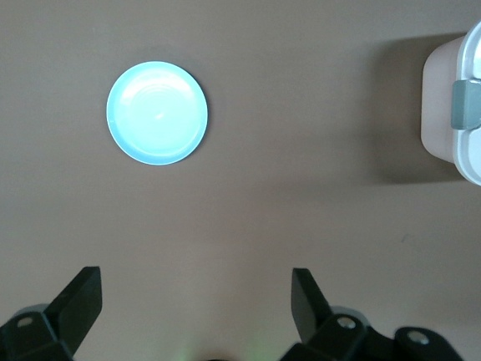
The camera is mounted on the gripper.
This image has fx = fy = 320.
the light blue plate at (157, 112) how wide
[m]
0.183 m
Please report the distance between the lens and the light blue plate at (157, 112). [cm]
59.4 cm
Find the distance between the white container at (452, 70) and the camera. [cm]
44.8 cm
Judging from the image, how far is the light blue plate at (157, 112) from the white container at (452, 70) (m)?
0.463 m
